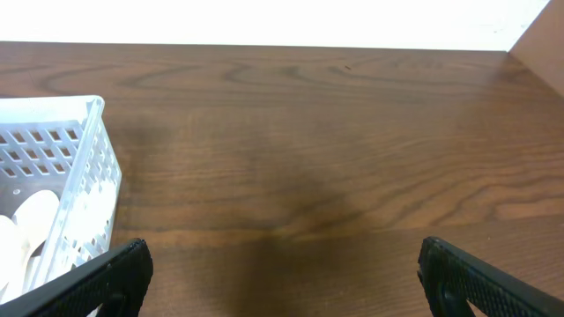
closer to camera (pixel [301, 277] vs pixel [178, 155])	pixel [301, 277]
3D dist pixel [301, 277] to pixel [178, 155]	18.2 centimeters
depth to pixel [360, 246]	26.7 centimeters
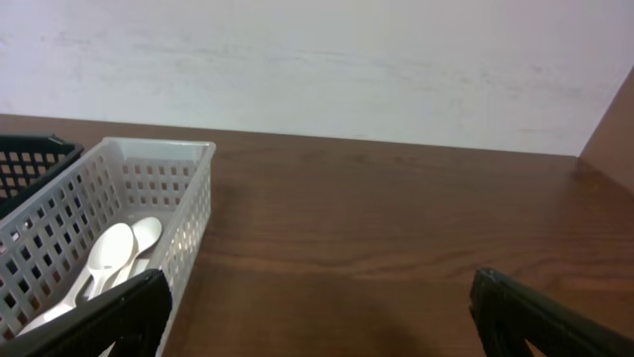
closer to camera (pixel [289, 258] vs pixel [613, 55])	pixel [289, 258]
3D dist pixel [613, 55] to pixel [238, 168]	65.7 centimeters
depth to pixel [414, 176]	51.8 centimeters
